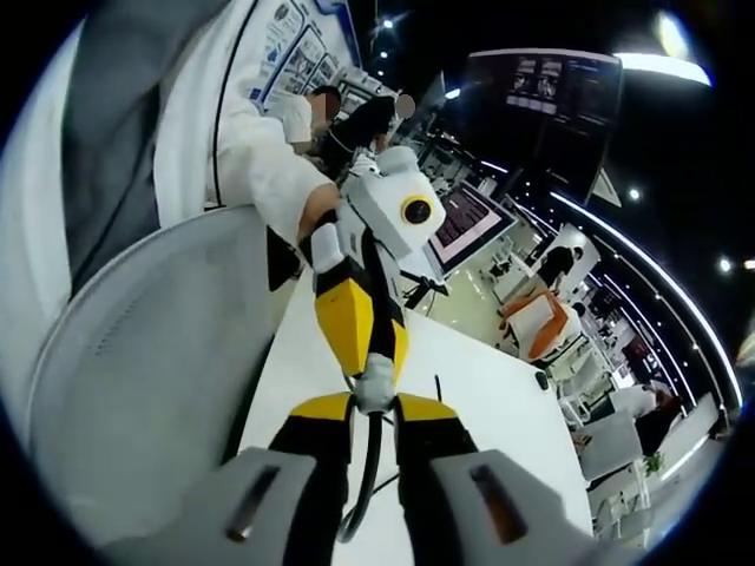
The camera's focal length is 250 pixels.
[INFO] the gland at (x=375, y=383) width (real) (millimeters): 19
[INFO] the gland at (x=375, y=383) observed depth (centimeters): 11
